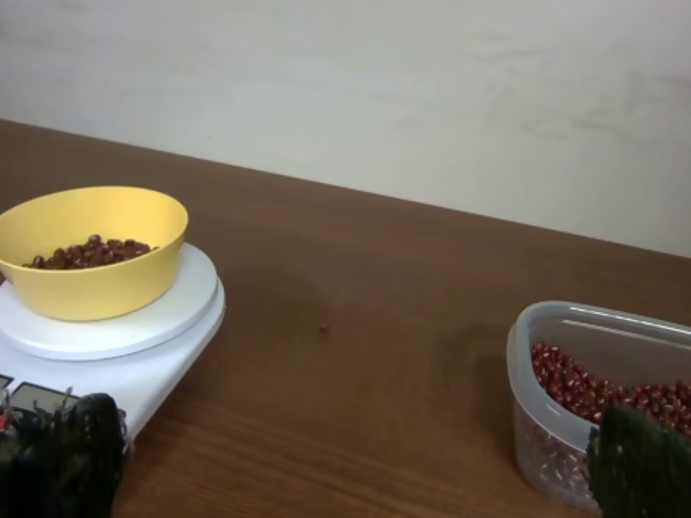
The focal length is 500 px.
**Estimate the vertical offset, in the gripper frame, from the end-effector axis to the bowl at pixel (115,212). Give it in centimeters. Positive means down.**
6.3

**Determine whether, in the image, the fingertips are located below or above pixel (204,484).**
above

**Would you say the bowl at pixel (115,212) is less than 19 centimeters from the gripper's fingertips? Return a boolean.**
false

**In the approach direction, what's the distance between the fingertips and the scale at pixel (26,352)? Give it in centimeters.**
16.7

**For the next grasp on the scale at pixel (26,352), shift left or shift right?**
left

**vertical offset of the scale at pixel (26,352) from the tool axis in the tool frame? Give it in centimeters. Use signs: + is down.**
11.1

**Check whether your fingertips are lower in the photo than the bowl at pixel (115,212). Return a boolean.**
true

